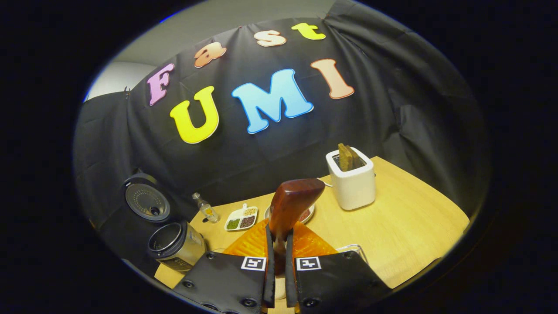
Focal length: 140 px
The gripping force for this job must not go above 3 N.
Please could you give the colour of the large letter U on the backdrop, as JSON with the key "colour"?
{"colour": "yellow"}

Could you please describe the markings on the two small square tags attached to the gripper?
The tags have black and white, blocky square patterns on them.

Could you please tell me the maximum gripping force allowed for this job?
The maximum gripping force allowed is 3 N.

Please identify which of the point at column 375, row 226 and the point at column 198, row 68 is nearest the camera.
the point at column 375, row 226

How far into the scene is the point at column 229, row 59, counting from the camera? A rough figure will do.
59 cm

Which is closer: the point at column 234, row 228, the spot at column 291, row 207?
the spot at column 291, row 207

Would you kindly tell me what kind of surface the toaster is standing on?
It is standing on a light wooden table.

